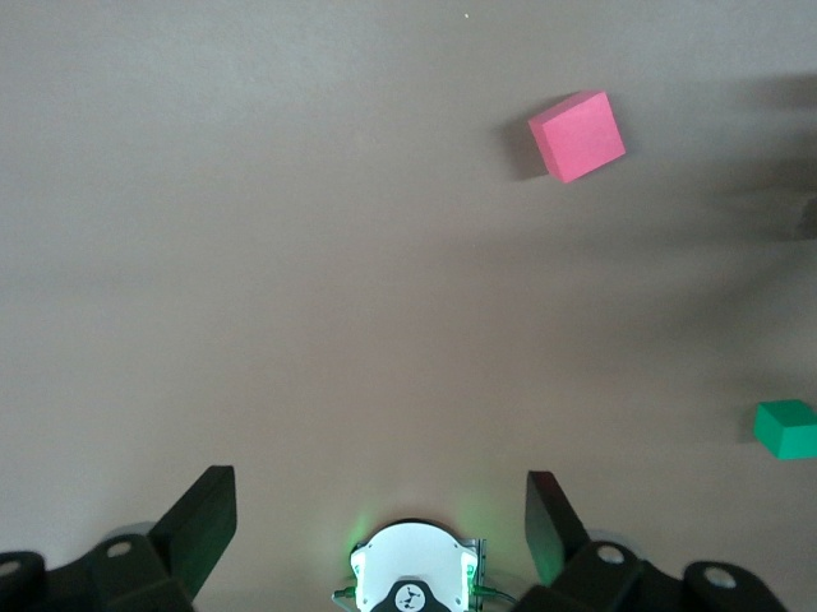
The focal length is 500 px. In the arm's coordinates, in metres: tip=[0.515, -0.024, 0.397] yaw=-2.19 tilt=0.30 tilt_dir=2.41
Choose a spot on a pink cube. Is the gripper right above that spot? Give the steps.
Pink cube: at (578, 135)
Going straight down, the gripper lands at: (414, 230)
Offset right in the image ~ 0.150 m
Offset up in the image ~ 0.098 m
Image right, in the arm's axes = (cos(yaw), sin(yaw)) = (cos(-2.19), sin(-2.19)) = (-0.580, -0.814)
Image up, in the arm's axes = (-sin(yaw), cos(yaw)) = (0.814, -0.580)
Move = offset right * image right + offset up * image up = 0.150 * (-0.580, -0.814) + 0.098 * (0.814, -0.580) = (-0.007, -0.179) m
New position = tip + move = (0.515, -0.024) + (-0.007, -0.179) = (0.508, -0.203) m
Length of the move = sqrt((-0.007)**2 + (-0.179)**2) = 0.179 m
Lined up (within 0.02 m)? 0.179 >= 0.02, so no
